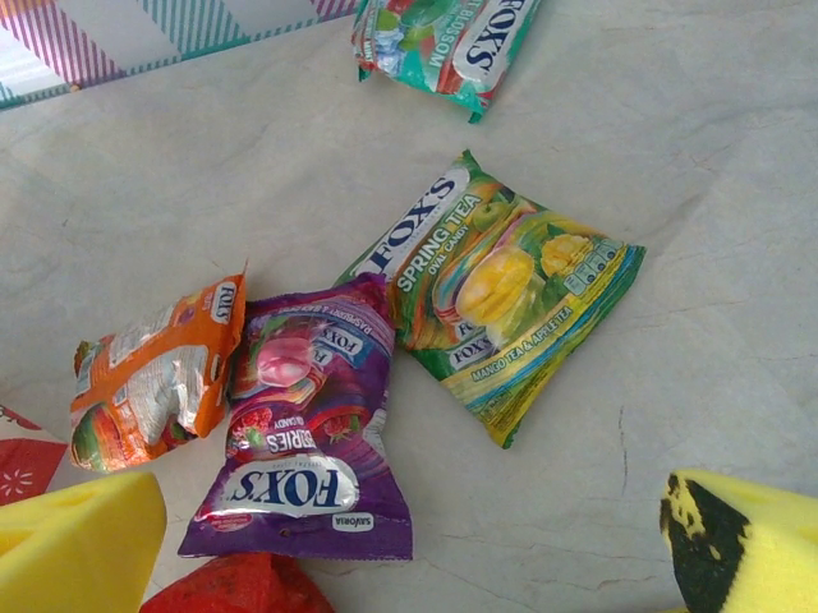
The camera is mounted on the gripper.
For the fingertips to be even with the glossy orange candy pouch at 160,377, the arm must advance 0.19 meters.
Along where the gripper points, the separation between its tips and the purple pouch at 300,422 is 0.16 meters.
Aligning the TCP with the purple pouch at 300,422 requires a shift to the left.
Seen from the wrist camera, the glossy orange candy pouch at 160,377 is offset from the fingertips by 0.15 meters to the left.
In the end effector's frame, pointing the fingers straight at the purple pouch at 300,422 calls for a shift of 0.06 meters to the left and 0.11 meters down.
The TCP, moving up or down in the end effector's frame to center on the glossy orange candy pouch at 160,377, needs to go 0.10 meters down.
